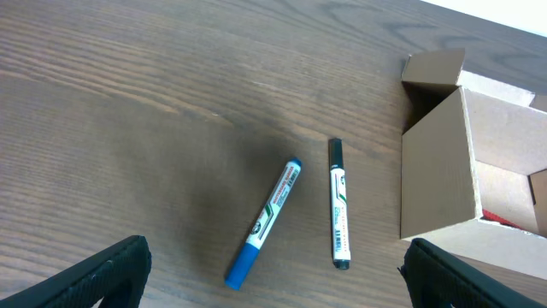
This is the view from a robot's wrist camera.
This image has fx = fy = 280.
Comparing point column 420, row 97 with point column 102, row 46, the nearer to the camera is point column 102, row 46.
The distance of point column 420, row 97 from point column 344, row 198 is about 8.4 inches.
Relative to point column 48, row 213, point column 406, row 235 is further back by 1.7 inches.
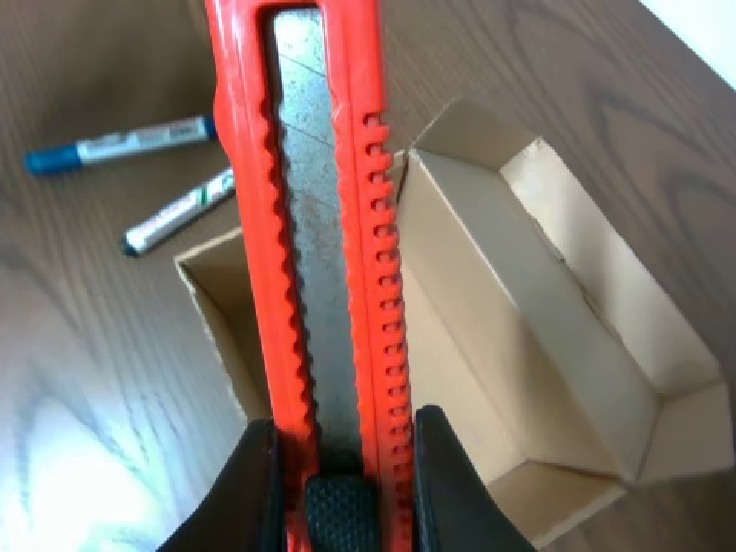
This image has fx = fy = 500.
The distance of point column 129, row 167 from point column 416, row 178 is about 8.9 inches.
Relative to point column 416, row 178, point column 189, row 195 is further back by 2.7 inches.
